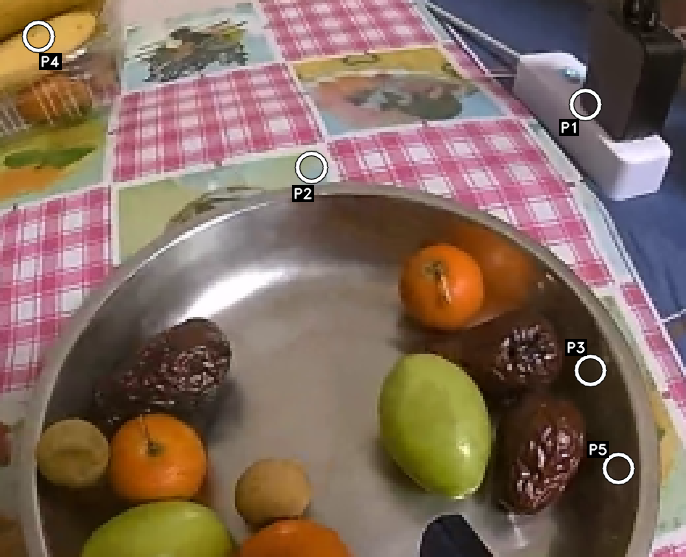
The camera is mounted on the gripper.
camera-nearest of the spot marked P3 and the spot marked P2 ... The spot marked P3.
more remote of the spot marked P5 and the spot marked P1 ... The spot marked P1.
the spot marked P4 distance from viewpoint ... 33.9 cm.
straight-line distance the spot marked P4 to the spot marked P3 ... 38.2 cm.
